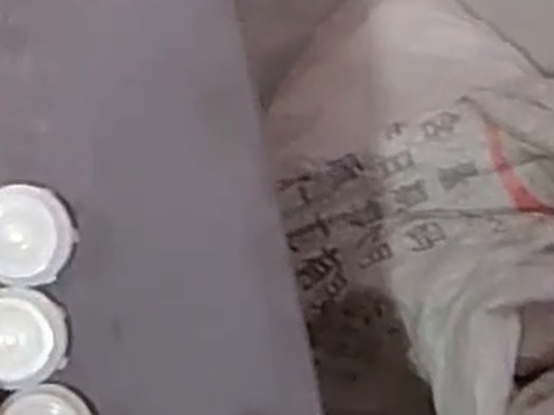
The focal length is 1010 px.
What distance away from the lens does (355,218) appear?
1031 mm

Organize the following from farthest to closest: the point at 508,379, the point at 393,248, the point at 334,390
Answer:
the point at 334,390 → the point at 393,248 → the point at 508,379

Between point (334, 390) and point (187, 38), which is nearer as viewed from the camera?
point (187, 38)

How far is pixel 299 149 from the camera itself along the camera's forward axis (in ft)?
3.48

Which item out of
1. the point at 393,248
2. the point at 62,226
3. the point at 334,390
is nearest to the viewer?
the point at 62,226

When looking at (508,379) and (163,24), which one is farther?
(508,379)

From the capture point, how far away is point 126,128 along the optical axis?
1.940ft

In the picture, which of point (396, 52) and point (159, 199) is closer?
point (159, 199)

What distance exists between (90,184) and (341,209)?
1.556ft

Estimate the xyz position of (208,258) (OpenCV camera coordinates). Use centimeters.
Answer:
(-4.0, 3.0, 59.0)

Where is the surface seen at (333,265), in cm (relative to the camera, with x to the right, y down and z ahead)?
(5.4, 5.7, 98.8)

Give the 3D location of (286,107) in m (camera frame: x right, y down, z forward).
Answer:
(0.010, -0.110, 1.117)

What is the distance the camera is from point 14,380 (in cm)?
57.7

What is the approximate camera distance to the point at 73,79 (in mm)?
592

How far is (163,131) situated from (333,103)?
1.752ft

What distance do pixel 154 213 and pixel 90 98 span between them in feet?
0.25

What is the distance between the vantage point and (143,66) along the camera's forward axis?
0.59m

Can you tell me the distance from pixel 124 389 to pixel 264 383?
0.274ft

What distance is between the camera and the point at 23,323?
0.58 metres

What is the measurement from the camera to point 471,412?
0.77m

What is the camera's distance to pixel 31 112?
0.59 metres

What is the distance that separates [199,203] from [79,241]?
7.5cm

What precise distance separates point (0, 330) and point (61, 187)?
0.09 metres
